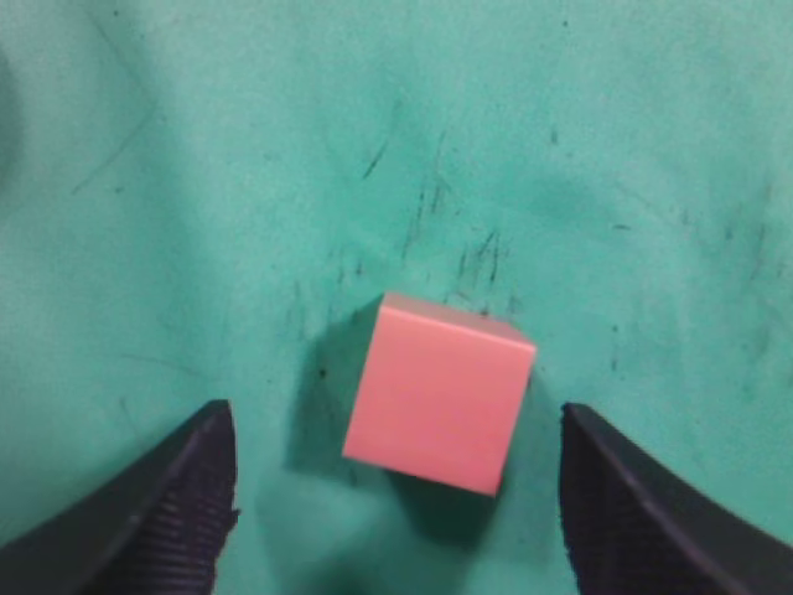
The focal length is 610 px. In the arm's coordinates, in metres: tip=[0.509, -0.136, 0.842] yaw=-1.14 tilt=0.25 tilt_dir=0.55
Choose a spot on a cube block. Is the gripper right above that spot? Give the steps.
Cube block: at (439, 393)
Going straight down, the gripper lands at: (393, 402)
Offset right in the picture ≈ 0.009 m
Offset up in the picture ≈ 0.003 m
Picture right, in the arm's axes = (cos(yaw), sin(yaw)) = (cos(-1.14), sin(-1.14)) = (0.418, -0.909)
Picture up, in the arm's axes = (-sin(yaw), cos(yaw)) = (0.909, 0.418)
Move = offset right × picture right + offset up × picture up = 0.009 × (0.418, -0.909) + 0.003 × (0.909, 0.418) = (0.006, -0.007) m
Target = tip + move = (0.509, -0.136) + (0.006, -0.007) = (0.515, -0.143) m
Distance to move = √(0.006² + (-0.007)²) = 0.009 m
Lined up (within 0.02 m)? 0.009 < 0.02, so yes
